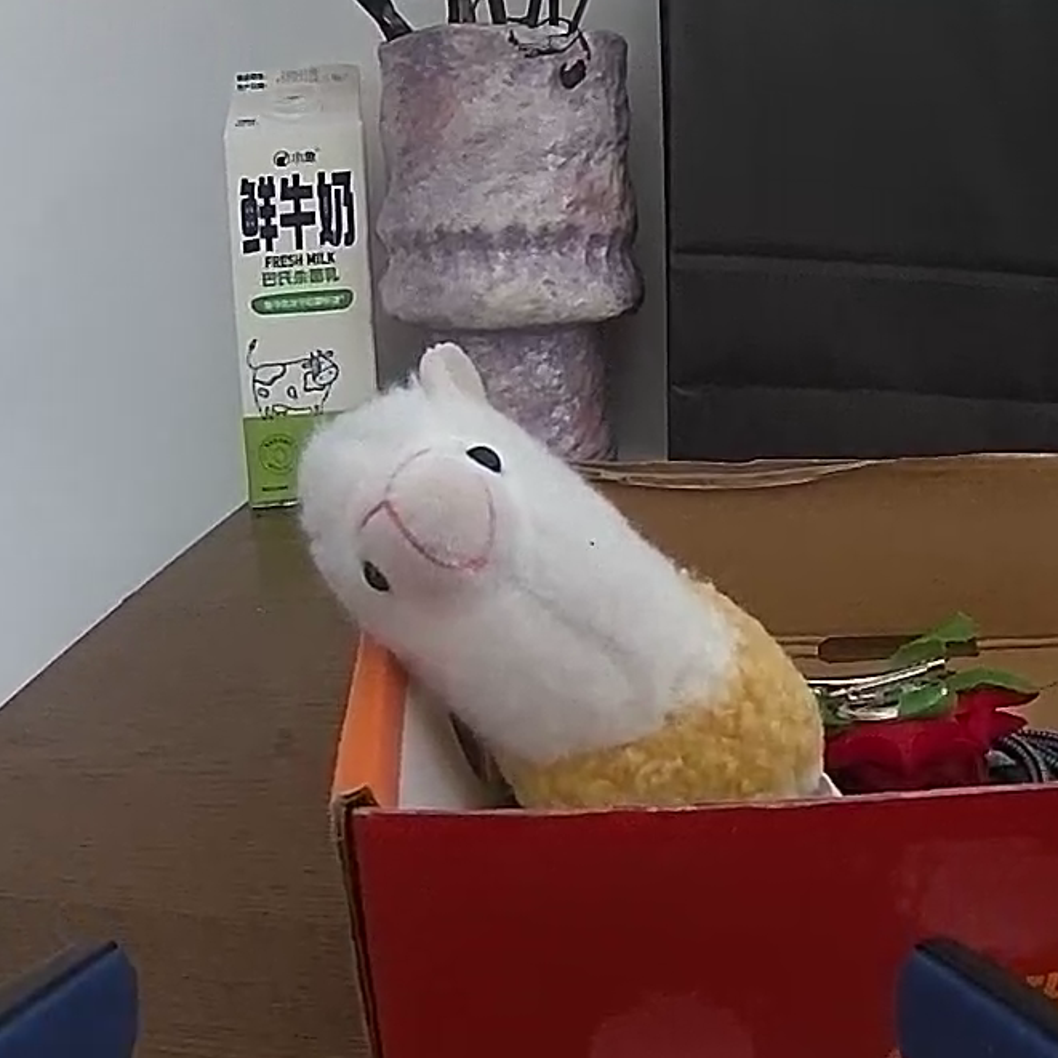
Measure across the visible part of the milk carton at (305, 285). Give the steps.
Actual span ≈ 6.9 cm
Edges: (236, 290), (369, 281)
Span in the image = √((369 − 236)² + (290 − 281)²) = 133 px
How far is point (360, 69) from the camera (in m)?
0.578
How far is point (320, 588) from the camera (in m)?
0.499
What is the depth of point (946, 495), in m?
0.383
